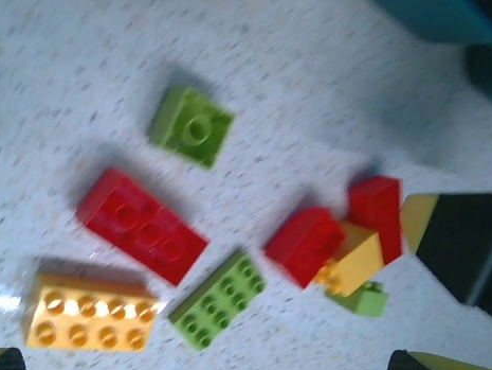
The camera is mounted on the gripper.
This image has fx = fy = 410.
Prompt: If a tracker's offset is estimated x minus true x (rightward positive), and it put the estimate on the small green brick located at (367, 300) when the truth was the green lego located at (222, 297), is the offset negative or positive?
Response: positive

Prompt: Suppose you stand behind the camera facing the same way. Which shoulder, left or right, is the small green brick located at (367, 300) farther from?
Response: left

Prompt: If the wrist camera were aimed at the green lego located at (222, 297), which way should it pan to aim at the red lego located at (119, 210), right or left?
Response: left

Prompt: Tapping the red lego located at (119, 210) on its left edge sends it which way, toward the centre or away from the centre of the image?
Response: toward the centre

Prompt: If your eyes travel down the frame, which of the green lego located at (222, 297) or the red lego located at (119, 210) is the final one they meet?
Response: the green lego

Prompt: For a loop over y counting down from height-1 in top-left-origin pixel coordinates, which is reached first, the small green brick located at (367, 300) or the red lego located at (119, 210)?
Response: the small green brick

